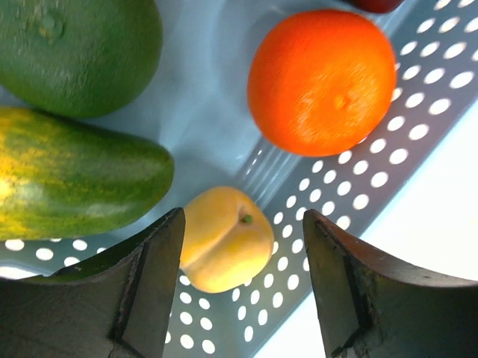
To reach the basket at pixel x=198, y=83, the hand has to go left.
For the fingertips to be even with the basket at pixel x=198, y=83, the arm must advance 7.5 cm.
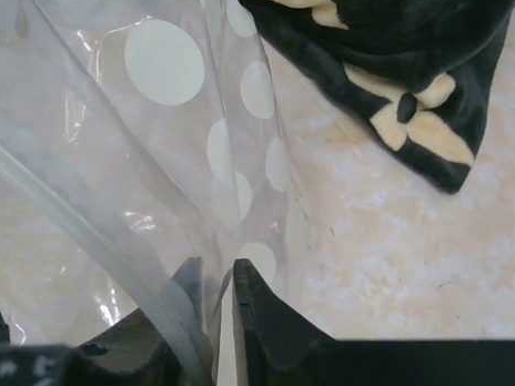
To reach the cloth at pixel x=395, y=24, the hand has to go right.
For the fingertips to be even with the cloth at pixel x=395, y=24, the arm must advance 24.4 cm.
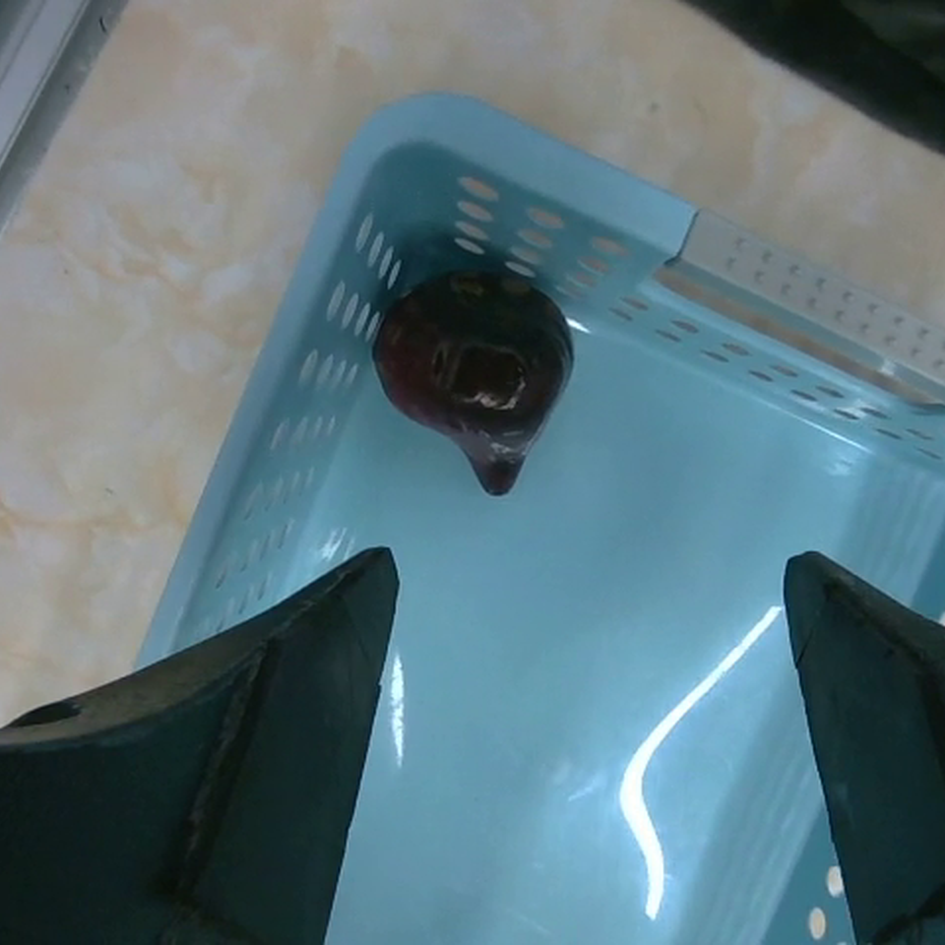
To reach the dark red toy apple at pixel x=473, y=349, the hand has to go left.
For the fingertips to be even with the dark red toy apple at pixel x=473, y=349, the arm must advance 6.0 cm.
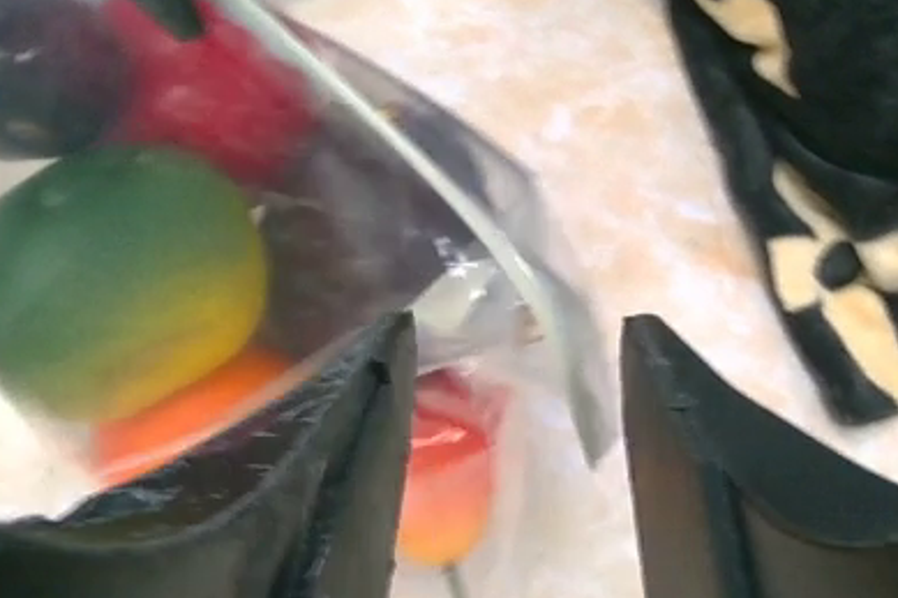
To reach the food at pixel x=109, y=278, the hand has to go left.
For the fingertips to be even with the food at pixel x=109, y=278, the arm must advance 4.5 cm.
